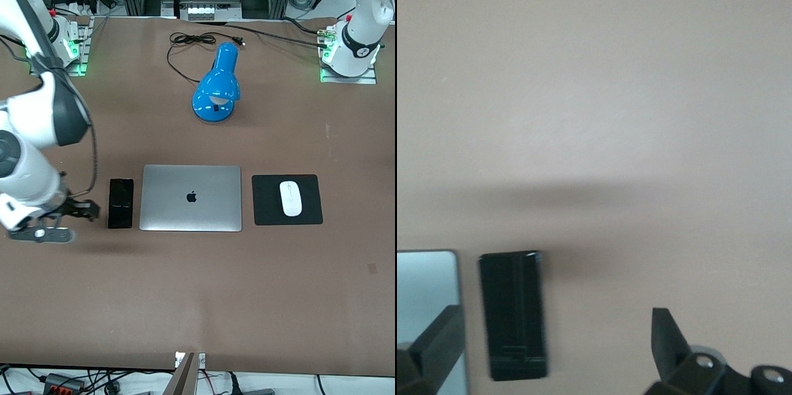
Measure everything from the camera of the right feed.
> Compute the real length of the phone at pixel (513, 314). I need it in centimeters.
approx. 15.8 cm
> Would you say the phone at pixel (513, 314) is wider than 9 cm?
no
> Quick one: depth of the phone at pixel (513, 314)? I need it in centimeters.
approx. 38.0 cm
